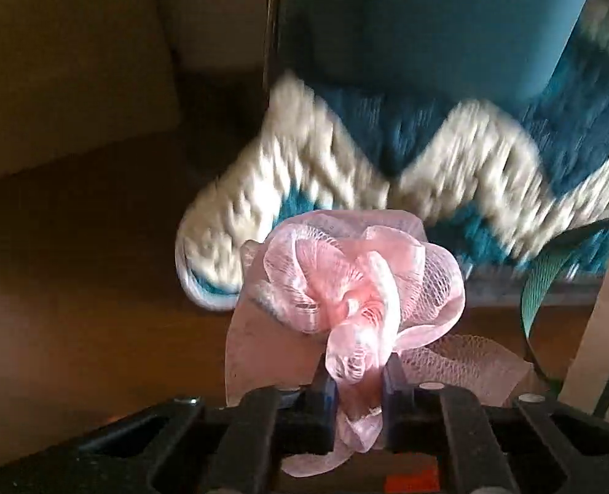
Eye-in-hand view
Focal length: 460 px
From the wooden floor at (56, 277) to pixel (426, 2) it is 72.1 centimeters.
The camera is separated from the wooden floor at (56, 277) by 71.9 centimeters.
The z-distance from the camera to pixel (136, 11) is 64.5 centimeters.
